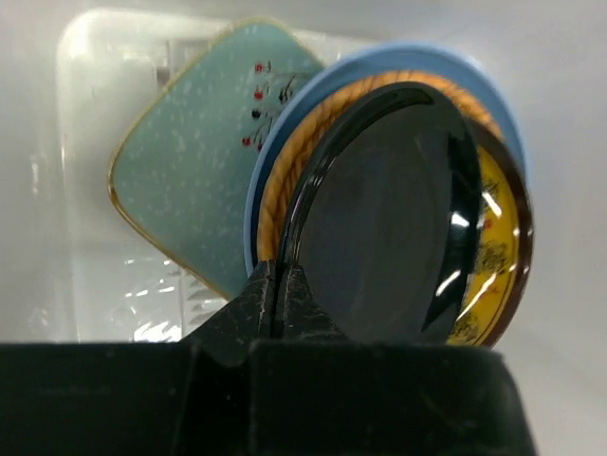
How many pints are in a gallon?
Eight pints
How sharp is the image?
The image is somewhat soft and slightly blurry.
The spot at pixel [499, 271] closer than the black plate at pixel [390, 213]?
nope
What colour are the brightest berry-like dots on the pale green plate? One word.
Red
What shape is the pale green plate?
It is roughly square with rounded corners.
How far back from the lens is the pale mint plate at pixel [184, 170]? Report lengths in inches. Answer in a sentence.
The pale mint plate at pixel [184, 170] appears at a camera distance of 7.9 inches.
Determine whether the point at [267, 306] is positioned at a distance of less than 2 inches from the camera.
nope
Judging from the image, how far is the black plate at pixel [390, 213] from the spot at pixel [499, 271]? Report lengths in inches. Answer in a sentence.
Between the black plate at pixel [390, 213] and the spot at pixel [499, 271], the distance is 4.2 inches.
